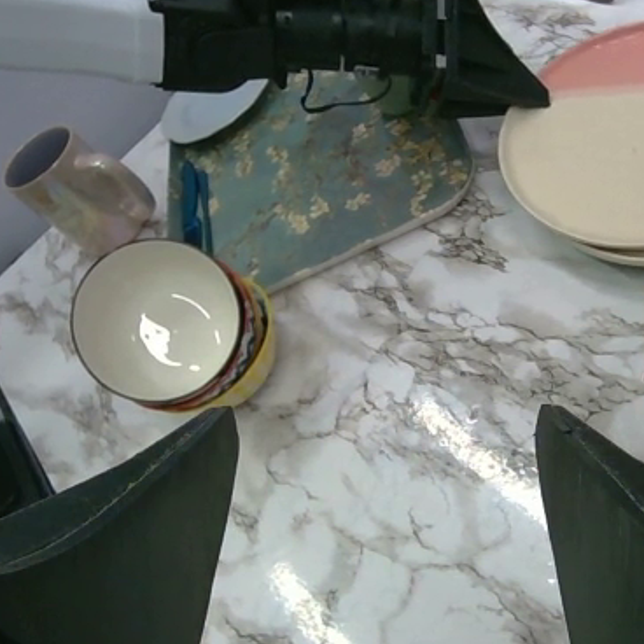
### Turning the photo upside down by spinning it 180 degrees, on which side would the small pale plate near (x=195, y=116) appear, right or left?
Right.

### If I pad the canvas so the mug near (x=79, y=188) ends up centred, which side needs the extra padding, right or left?
Left.

